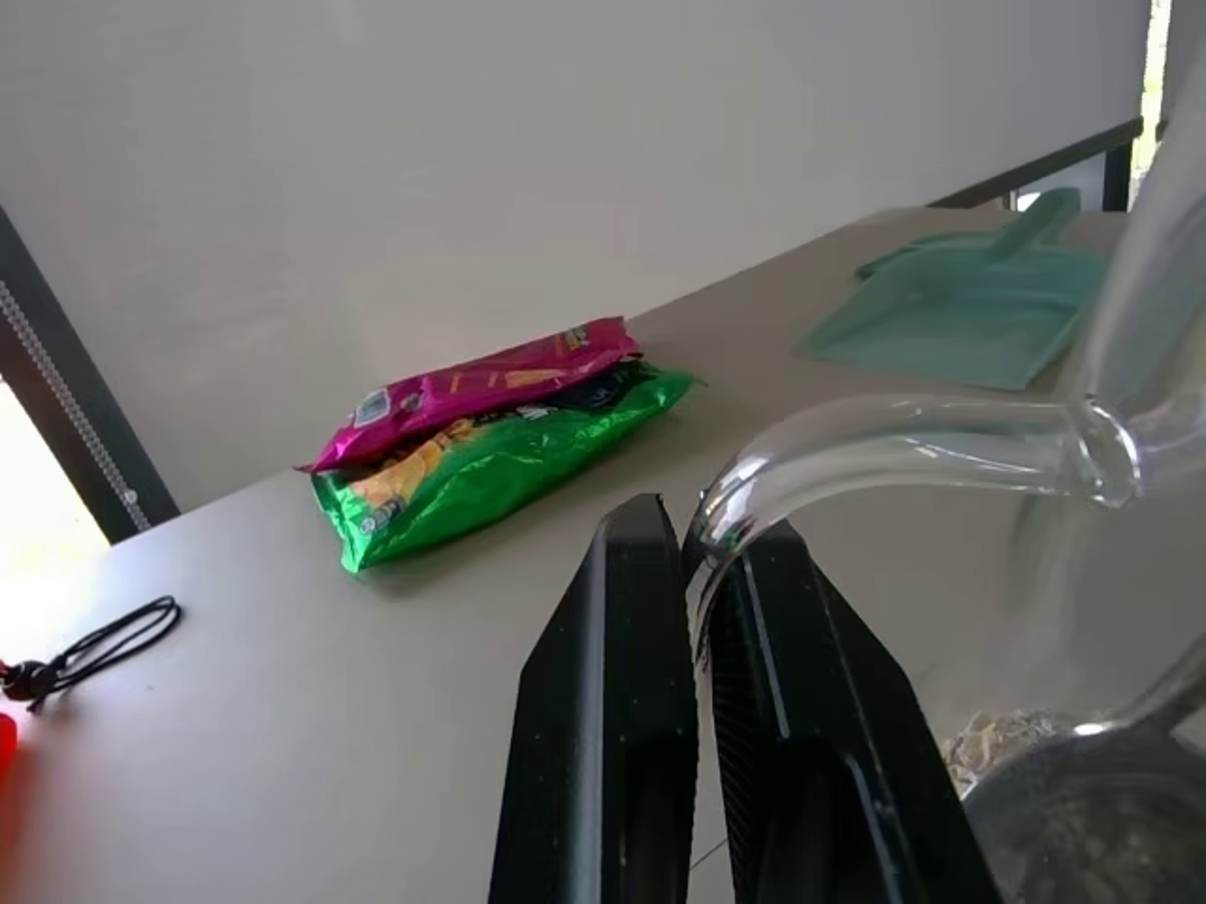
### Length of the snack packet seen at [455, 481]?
7.7 inches

